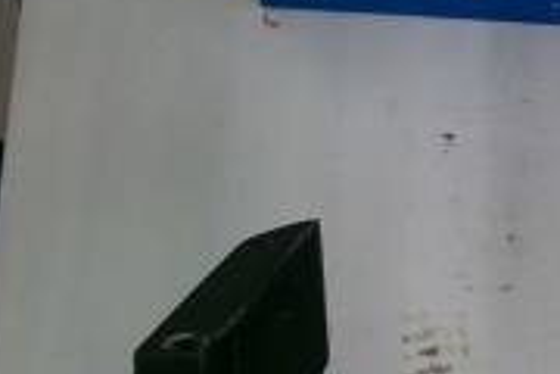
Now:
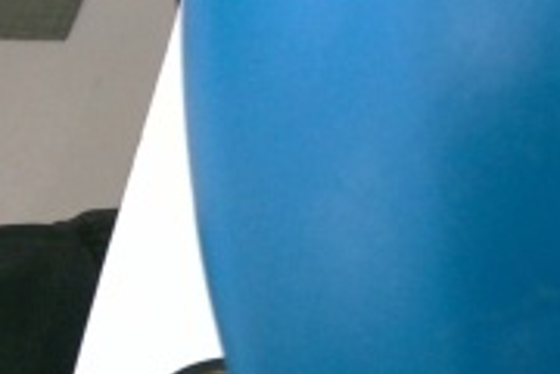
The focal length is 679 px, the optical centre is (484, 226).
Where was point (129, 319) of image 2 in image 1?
[25, 281]
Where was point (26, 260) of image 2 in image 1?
out of view
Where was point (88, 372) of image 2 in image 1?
out of view
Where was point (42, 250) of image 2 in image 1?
out of view
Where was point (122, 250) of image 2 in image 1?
[9, 225]
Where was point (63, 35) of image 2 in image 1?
out of view
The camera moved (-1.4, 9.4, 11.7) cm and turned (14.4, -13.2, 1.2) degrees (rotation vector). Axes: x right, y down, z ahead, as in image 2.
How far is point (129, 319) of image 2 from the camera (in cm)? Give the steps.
Match in image 1: (25, 281)
Lens distortion: small
With the camera's turn undone = (25, 281) rotated by (-14.4, 13.2, -1.2) degrees = (212, 451)
Parallax in y = 451 - 319 = 132 px
Pixels from centre = 451 - 226 = 225 px
Depth = (focal length · move down - pixels from centre · move ahead) / parallax = (679 · 9.4 - 225 · 11.7) / 132 = (6382.6 - 2632.5) / 132 = 3750.1 / 132 = 28.4 cm
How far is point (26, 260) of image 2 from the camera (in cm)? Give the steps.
Match in image 1: out of view, so can't triangulate
Estimated depth ≈ 40.3 cm
